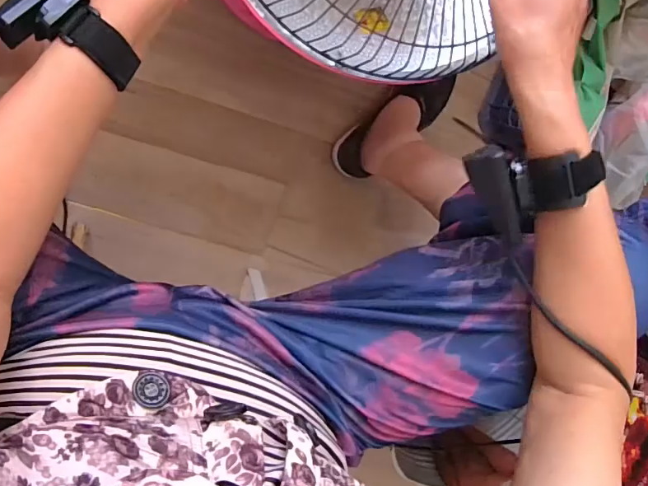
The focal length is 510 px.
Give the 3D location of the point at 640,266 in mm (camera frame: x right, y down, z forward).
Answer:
(271, 26, 371)

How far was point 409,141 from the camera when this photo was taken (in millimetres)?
649

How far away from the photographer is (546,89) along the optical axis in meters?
0.296

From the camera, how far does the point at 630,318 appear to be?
32.7 cm

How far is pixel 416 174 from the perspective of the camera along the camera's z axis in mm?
622

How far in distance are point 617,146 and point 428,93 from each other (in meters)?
0.297

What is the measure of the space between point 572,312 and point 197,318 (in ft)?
0.908

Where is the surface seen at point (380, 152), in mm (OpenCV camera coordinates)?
(76, -118, 664)

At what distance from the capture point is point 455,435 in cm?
78.1

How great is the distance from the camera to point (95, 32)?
0.857 ft

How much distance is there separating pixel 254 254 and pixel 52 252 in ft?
1.523

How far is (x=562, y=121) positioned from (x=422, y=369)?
225 millimetres

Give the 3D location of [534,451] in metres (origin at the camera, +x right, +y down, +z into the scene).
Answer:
(0.145, 0.141, 0.301)

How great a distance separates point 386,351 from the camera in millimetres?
425

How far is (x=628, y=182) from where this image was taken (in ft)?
2.098

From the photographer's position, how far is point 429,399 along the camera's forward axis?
41.6 cm
